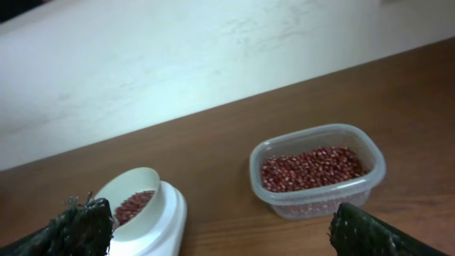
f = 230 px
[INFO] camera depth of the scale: 33 centimetres
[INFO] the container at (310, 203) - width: 16 centimetres
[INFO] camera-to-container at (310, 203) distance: 26 centimetres
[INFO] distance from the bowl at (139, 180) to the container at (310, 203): 28 centimetres
